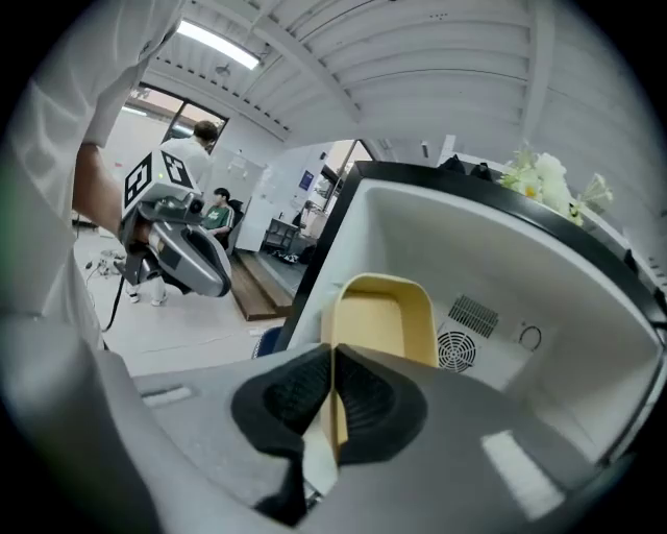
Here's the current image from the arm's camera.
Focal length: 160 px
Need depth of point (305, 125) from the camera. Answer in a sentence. Point (305, 125) lies at roughly 2.11 m from the camera.
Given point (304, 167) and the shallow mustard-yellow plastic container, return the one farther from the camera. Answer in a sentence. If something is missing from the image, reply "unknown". Comparing the shallow mustard-yellow plastic container and point (304, 167), the more distant object is point (304, 167).
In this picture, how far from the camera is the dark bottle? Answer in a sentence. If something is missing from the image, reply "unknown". unknown
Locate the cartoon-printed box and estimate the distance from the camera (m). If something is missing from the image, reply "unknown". unknown
